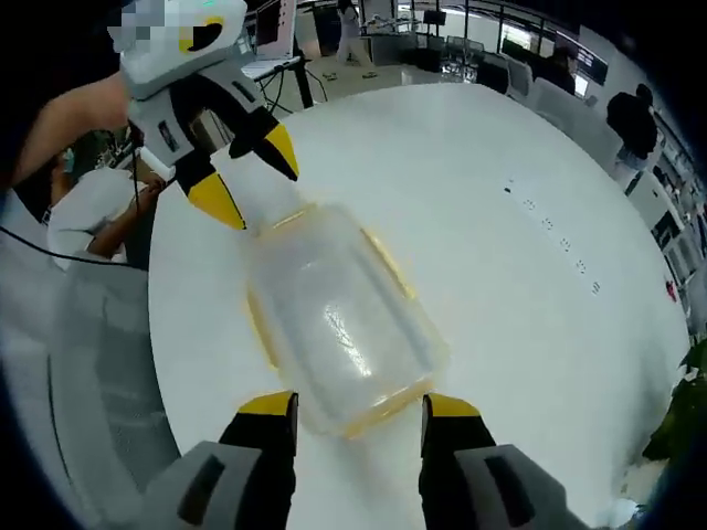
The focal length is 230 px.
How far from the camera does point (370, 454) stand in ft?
0.561

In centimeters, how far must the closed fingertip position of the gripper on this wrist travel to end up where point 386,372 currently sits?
8.4

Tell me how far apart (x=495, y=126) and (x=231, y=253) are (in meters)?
0.612

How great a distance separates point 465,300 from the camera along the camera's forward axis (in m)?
0.225

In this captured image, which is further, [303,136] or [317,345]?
[303,136]

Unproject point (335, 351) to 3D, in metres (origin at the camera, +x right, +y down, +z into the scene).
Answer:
(-0.019, 0.067, 0.218)

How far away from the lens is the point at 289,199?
1.026ft

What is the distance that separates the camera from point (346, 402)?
195mm

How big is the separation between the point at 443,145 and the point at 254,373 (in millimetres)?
454

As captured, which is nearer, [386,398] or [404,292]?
[386,398]

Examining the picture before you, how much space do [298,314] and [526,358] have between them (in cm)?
25.1

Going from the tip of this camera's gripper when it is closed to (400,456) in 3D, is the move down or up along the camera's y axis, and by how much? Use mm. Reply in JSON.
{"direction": "down", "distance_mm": 105}

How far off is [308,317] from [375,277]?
0.266 ft

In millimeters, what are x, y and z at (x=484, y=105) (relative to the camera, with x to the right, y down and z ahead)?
(375, -514, 449)

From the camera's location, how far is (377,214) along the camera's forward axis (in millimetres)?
284

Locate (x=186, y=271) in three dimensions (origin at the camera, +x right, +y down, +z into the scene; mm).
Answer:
(-254, -17, 283)

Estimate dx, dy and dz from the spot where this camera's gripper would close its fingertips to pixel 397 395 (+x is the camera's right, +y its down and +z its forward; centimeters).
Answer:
(2.7, 4.9, 6.6)

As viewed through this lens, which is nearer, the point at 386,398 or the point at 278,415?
the point at 278,415

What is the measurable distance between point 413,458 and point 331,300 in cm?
18.0

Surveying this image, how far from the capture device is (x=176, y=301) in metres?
0.263

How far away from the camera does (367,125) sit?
394 mm

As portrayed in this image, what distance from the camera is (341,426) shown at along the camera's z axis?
186mm

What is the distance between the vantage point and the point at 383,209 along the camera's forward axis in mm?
287

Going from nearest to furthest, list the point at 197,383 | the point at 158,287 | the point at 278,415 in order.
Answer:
the point at 278,415 → the point at 197,383 → the point at 158,287

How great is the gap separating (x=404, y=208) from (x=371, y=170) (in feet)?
0.302

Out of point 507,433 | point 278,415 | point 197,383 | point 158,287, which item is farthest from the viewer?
point 158,287

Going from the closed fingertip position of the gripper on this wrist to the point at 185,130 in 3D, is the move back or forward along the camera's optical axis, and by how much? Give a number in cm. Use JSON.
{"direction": "back", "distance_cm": 3.0}
